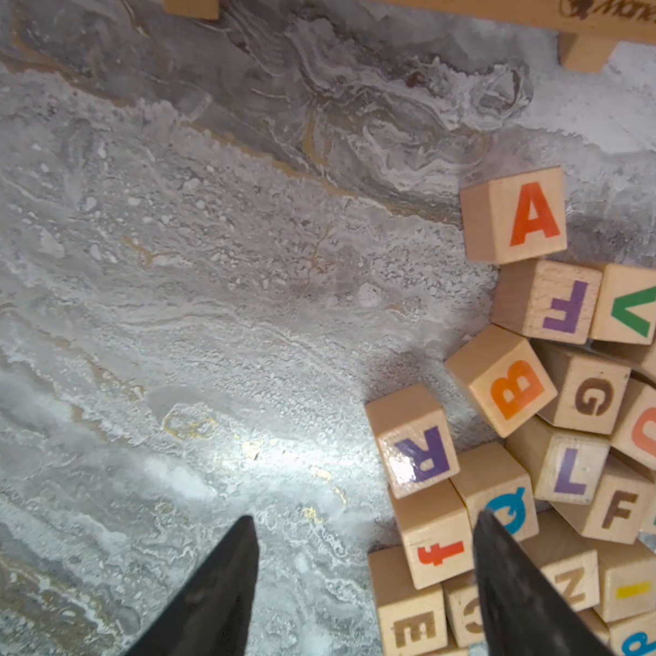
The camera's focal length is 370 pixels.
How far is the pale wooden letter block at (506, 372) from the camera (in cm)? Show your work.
Real size ≈ 3.1 cm
Endpoints: (470, 402), (533, 351)
Size in pixels = sqrt((533 - 470)^2 + (402 - 351)^2) = 81 px
Distance = focal length * real size / size in pixels = 370 * 3.1 / 81 = 14.2 cm
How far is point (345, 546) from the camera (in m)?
0.184
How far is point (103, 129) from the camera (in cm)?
13.7
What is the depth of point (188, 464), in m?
0.164
